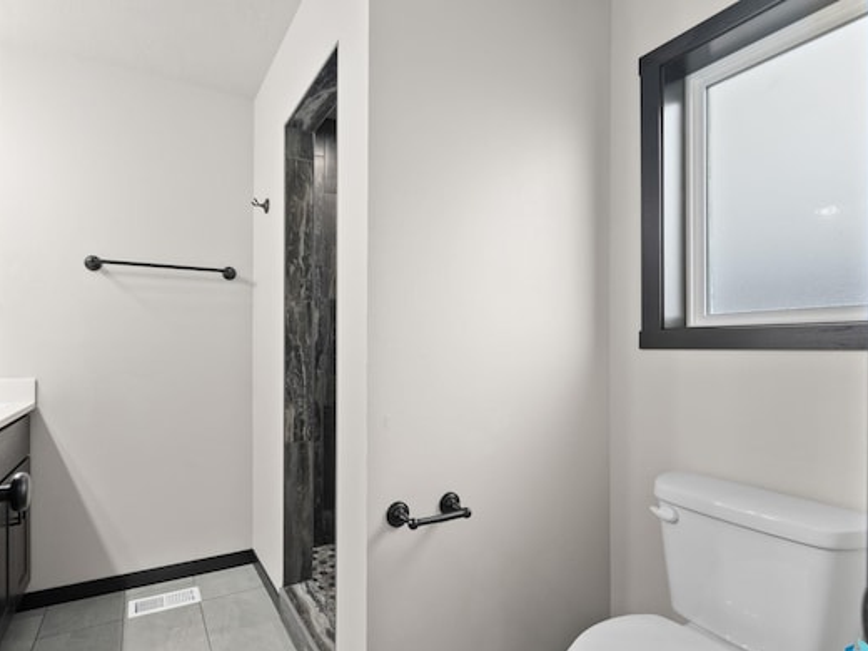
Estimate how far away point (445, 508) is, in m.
1.289
